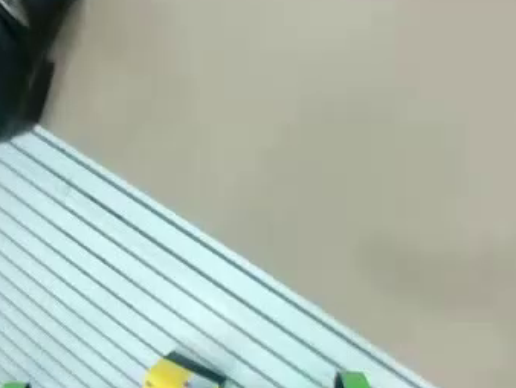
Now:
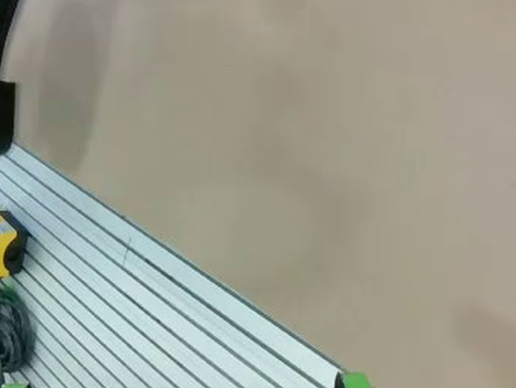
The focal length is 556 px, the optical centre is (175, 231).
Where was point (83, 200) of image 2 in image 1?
hidden
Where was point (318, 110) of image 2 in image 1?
[350, 82]
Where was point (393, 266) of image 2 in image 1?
[415, 245]
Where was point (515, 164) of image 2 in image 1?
out of view
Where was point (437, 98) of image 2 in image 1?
[480, 91]
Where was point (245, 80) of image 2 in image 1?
[265, 36]
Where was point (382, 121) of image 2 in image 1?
[420, 104]
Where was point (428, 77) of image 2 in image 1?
[473, 68]
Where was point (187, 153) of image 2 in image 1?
[185, 106]
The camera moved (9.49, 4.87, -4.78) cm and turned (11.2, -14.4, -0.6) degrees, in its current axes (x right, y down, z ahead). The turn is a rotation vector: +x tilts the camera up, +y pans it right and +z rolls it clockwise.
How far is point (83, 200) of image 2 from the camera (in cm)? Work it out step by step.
Same point in image 1: hidden, so can't triangulate
Depth by eye ≈ 74.3 cm
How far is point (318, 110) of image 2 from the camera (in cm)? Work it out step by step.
Same point in image 1: (350, 82)
Lens distortion: too large to triangulate
Depth by eye ≈ 34.5 cm
